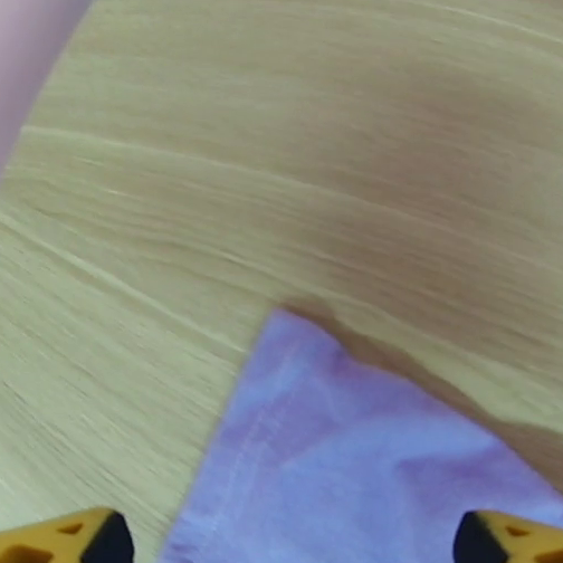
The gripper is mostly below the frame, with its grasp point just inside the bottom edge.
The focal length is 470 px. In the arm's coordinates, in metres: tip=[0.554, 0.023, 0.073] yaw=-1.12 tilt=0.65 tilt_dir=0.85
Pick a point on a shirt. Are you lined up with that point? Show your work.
Shirt: pixel (361, 495)
Where the gripper would land if lowered vertically: (346, 475)
Offset right in the picture ≈ 0.005 m
Offset up in the picture ≈ -0.007 m
Picture right, in the arm's axes = (cos(yaw), sin(yaw)) = (cos(-1.12), sin(-1.12)) = (0.436, -0.900)
Picture up, in the arm's axes = (-sin(yaw), cos(yaw)) = (0.900, 0.436)
Move = offset right × picture right + offset up × picture up = 0.005 × (0.436, -0.900) + (-0.007) × (0.900, 0.436) = (-0.004, -0.008) m
Target = tip + move = (0.554, 0.023) + (-0.004, -0.008) = (0.550, 0.015) m
Length of the move = √((-0.004)² + (-0.008)²) = 0.009 m
Lined up (within 0.02 m)? 0.009 < 0.02, so yes
